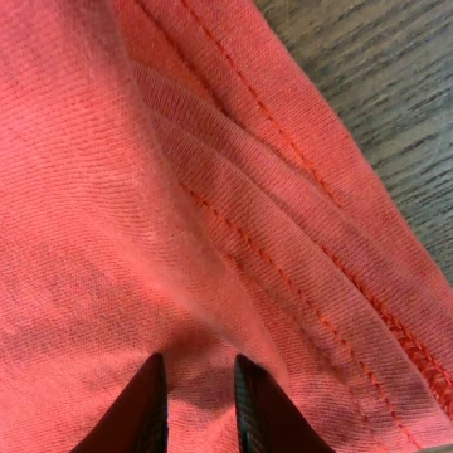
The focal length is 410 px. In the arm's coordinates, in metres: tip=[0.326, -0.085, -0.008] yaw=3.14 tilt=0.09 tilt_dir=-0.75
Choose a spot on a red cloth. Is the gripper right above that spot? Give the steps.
Red cloth: pixel (101, 200)
Going straight down, the gripper lands at: (209, 374)
Error right in the picture ≈ -0.021 m
Error up in the picture ≈ 0.042 m
Picture right, in the arm's axes = (cos(yaw), sin(yaw)) = (cos(3.14), sin(3.14)) = (-1.000, 0.002)
Picture up, in the arm's axes = (-sin(yaw), cos(yaw)) = (-0.002, -1.000)
Move = error right × picture right + error up × picture up = -0.021 × (-1.000, 0.002) + 0.042 × (-0.002, -1.000) = (0.021, -0.042) m
New position = tip + move = (0.326, -0.085) + (0.021, -0.042) = (0.347, -0.127) m
Distance to move = √(0.021² + (-0.042)²) = 0.047 m
Lined up (within 0.02 m)? 0.047 ≥ 0.02, so no
